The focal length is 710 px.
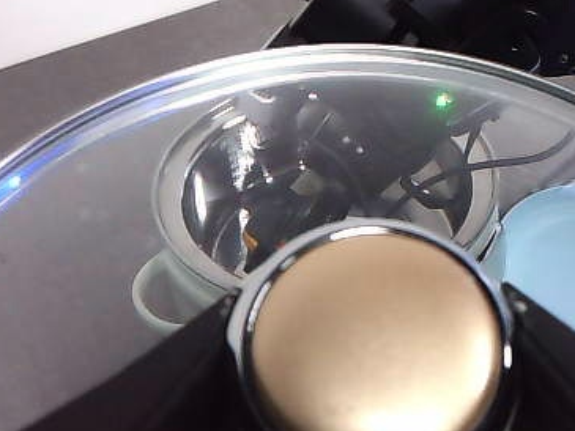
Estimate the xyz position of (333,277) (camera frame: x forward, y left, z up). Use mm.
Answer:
(106, -7, -9)

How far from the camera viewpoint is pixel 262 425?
96 mm

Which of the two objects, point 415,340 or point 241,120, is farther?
point 241,120

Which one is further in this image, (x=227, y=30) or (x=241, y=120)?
(x=227, y=30)

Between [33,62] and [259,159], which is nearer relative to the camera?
[259,159]

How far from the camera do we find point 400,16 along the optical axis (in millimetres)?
387

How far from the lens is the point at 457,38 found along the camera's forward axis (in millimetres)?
388

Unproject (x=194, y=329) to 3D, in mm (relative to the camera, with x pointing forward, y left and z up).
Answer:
(114, 14, -17)

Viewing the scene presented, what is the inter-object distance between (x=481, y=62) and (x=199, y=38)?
2.251ft

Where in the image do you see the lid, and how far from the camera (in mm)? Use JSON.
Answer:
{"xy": [93, 241], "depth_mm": 222}

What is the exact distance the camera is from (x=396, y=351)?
0.10 meters

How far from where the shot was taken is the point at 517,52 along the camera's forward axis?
38.2 centimetres

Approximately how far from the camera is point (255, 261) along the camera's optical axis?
236 millimetres

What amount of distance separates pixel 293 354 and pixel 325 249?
1.8 cm

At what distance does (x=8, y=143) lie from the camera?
2.505 ft

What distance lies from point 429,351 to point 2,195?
14.0 centimetres

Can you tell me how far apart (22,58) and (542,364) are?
86.0cm

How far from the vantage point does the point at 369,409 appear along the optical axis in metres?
0.09
